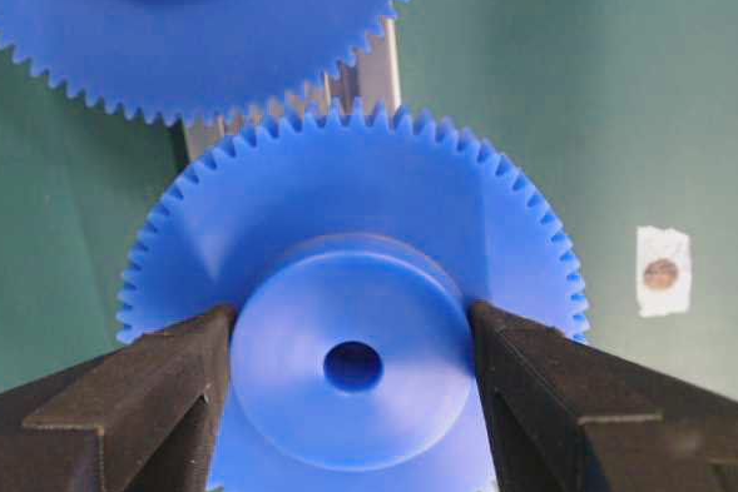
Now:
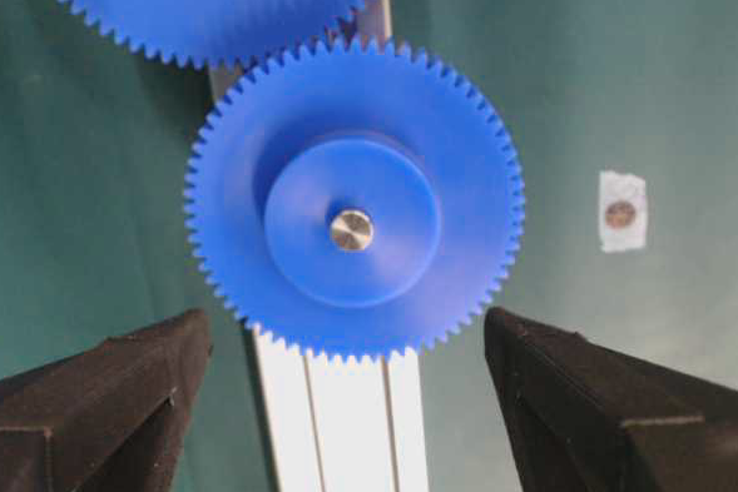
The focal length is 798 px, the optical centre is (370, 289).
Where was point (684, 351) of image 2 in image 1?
hidden
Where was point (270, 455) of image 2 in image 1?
out of view
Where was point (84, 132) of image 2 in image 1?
[37, 198]
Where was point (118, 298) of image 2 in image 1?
hidden
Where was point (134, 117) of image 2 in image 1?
[95, 179]
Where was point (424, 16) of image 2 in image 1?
[430, 57]
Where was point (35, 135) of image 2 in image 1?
out of view
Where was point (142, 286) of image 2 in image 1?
hidden
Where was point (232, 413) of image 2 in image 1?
out of view
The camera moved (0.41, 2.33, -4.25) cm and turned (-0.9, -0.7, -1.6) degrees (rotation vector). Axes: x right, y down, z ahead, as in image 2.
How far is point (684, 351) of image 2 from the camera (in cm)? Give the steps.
Same point in image 1: hidden, so can't triangulate
Estimated depth ≈ 33.8 cm
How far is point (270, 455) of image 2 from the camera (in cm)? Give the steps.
Same point in image 1: out of view, so can't triangulate
Estimated depth ≈ 36.5 cm
